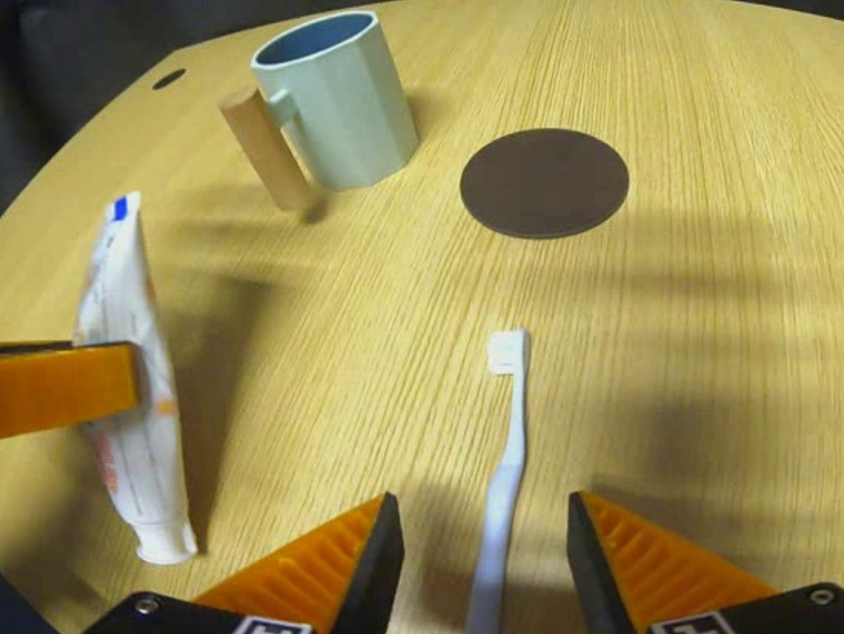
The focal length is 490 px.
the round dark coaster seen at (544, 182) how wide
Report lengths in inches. 3.5
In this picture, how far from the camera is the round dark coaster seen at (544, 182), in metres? 0.247
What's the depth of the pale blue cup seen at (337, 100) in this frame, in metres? 0.226
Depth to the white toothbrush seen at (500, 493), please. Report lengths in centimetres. 15.8
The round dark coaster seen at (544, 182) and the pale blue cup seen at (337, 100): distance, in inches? 4.6
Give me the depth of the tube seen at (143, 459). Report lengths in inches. 5.8
